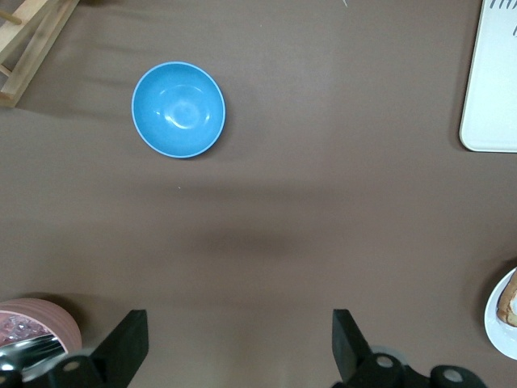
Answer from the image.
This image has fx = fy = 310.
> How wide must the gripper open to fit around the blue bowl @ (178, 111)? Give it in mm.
135 millimeters
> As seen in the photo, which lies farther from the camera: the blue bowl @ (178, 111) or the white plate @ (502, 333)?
the white plate
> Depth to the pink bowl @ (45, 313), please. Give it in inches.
20.0 inches
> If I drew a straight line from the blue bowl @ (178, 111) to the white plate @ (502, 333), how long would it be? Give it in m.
0.717 meters
